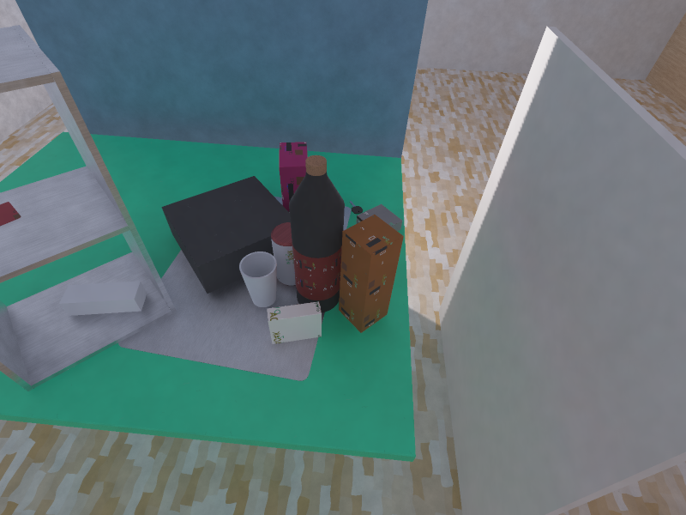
Would the box at (295,322) be more than 0.4 m from the camera in this shot?
Yes.
Camera-to-surface at (359,324) range? Answer in metres. Round it.
0.69
Is the bottle at (317,236) more remote from the camera than the cup at (262,285)?
No.
How far is the surface at (72,314) from where the picture was taken? Answer in metres. Round it.
0.69
how far is the box at (295,322) from the surface at (86,263) in real life
Answer in metres. Round it.
0.50
I'd like to know the distance between the cup at (262,285) and the bottle at (317,236). Answer in metres. Round it.
0.16
is the camera less than 2 m away from the surface at (482,372)
Yes.
What is the true 3D distance from the surface at (72,314) to the surface at (376,322)? Answer in metres. Round it.
0.57
